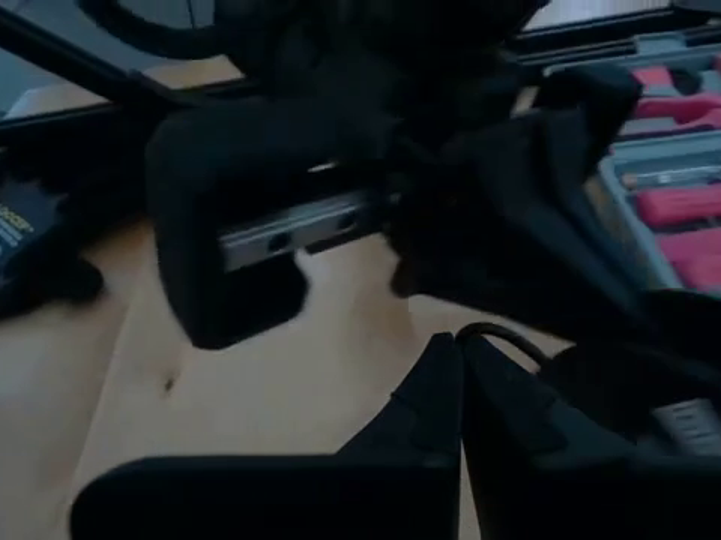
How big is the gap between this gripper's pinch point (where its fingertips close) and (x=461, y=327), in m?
0.156

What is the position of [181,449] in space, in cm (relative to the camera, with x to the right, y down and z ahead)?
(-8.6, 8.7, 24.4)

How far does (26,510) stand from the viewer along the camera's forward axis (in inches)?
9.41

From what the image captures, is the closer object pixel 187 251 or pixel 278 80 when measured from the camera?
pixel 187 251

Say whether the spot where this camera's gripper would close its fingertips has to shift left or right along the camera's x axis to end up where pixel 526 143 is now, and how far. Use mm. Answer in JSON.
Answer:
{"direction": "right", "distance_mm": 27}

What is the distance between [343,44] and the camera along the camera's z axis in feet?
0.495

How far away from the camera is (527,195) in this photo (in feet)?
0.425

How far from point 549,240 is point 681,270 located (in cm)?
15.4

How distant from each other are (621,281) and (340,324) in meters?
0.177

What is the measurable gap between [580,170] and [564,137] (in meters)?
0.011

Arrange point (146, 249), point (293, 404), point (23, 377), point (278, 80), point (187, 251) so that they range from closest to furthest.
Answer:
1. point (187, 251)
2. point (278, 80)
3. point (293, 404)
4. point (23, 377)
5. point (146, 249)

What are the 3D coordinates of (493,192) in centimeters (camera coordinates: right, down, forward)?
(3.5, -2.0, 12.4)

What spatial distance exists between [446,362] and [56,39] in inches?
16.83

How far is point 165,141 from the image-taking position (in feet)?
0.324

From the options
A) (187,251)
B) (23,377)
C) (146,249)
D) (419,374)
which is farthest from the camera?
(146,249)

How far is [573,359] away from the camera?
0.126m

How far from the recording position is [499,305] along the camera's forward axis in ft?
0.465

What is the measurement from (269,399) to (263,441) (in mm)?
22

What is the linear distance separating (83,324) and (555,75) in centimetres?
29.8

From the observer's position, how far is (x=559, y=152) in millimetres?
139

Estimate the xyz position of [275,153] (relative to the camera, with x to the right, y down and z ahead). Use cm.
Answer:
(-1.7, -2.4, 10.5)

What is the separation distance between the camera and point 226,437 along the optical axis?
0.244 metres

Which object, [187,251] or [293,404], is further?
[293,404]

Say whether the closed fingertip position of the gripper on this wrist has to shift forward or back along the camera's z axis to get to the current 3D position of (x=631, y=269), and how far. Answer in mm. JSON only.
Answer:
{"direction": "forward", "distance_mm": 19}

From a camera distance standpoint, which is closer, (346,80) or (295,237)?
(295,237)

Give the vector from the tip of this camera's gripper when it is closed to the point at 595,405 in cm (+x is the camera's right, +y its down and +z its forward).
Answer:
(3.8, 1.7, 1.3)

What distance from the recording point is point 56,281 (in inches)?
13.06
